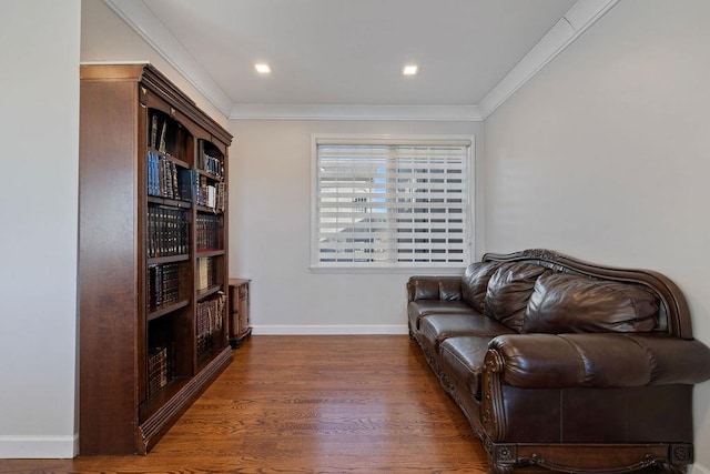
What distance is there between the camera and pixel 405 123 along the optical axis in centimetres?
398

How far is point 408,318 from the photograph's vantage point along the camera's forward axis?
3695mm

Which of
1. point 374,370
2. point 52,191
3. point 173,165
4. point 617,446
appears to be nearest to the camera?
point 617,446

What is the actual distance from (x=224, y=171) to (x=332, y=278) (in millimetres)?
1678

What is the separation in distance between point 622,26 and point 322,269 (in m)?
3.22

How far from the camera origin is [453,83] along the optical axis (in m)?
3.38

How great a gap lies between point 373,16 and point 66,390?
295 centimetres

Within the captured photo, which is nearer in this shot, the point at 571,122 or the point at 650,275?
the point at 650,275

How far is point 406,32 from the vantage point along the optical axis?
253cm

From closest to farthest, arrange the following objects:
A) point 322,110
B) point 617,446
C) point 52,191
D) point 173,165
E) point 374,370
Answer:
point 617,446 → point 52,191 → point 173,165 → point 374,370 → point 322,110

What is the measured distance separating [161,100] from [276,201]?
2.00m

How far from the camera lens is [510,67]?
3.08 metres

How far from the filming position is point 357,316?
13.0 ft

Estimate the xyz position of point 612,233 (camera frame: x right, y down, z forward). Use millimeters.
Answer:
(1566, -20, 2029)

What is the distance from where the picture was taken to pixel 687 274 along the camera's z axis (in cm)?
158

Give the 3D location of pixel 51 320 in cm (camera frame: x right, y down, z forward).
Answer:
(-161, 44, 178)

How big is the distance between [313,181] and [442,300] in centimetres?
197

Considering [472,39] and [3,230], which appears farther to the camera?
[472,39]

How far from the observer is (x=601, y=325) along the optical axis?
1688mm

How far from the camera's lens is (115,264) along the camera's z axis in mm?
1790

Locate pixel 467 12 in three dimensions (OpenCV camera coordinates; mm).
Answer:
(781, -1555, 2318)

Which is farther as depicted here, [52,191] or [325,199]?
[325,199]

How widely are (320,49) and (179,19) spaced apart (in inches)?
40.8
